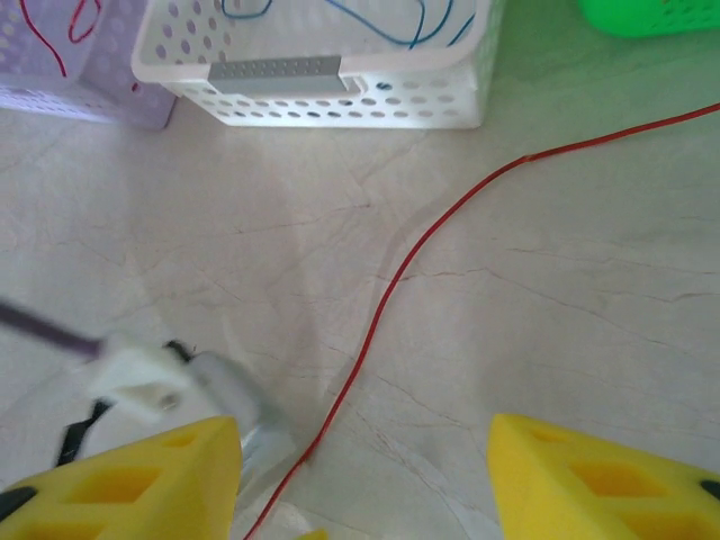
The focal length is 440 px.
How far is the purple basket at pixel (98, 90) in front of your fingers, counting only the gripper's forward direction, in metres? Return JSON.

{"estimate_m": 0.257}

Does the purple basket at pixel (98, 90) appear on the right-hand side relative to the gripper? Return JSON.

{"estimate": false}

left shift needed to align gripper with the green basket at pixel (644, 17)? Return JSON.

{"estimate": false}

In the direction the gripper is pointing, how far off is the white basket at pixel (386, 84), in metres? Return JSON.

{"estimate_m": 0.178}

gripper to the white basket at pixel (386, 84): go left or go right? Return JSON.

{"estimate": "right"}

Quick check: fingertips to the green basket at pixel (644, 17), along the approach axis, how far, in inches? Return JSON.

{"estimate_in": 7.1}

